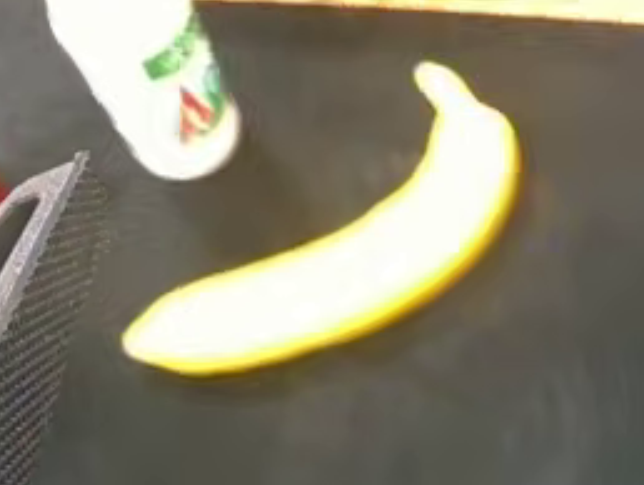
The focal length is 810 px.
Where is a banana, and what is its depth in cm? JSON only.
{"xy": [340, 261], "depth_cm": 31.5}
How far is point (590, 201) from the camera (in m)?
0.34
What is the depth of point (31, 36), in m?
0.44
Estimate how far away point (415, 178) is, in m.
0.33
